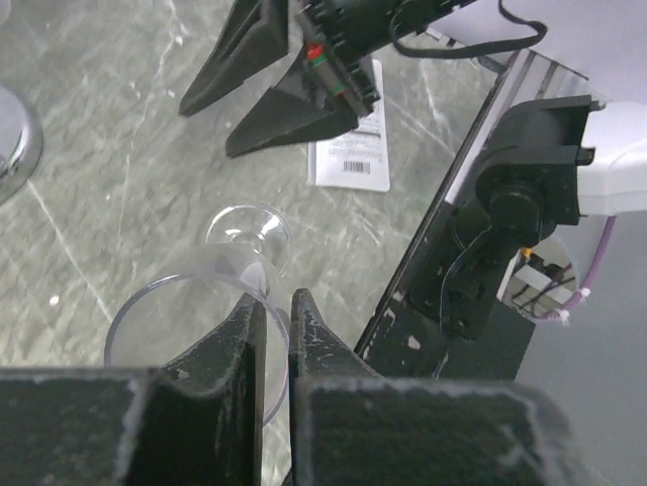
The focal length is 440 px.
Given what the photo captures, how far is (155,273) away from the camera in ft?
1.158

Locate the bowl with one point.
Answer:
[167, 314]

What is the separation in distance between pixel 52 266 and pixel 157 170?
120 millimetres

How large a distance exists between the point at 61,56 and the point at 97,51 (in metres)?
0.035

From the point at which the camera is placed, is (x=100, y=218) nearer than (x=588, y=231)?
Yes

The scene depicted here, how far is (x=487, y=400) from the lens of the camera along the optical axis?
34 millimetres

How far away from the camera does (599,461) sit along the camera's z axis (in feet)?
1.176

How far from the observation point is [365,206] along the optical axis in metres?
0.418

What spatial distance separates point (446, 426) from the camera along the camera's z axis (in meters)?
0.033

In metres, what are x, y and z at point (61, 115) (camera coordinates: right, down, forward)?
(-0.247, -0.119, 0.396)

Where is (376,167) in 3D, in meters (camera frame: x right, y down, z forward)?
(0.051, -0.074, 0.432)

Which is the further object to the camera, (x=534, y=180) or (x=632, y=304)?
(x=632, y=304)

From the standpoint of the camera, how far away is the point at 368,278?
1.273ft

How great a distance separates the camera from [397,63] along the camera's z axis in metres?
0.506

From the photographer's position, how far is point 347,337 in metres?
0.362

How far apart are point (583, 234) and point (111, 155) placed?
1.531 ft

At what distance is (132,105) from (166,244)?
0.153 metres

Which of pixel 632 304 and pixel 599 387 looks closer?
pixel 599 387
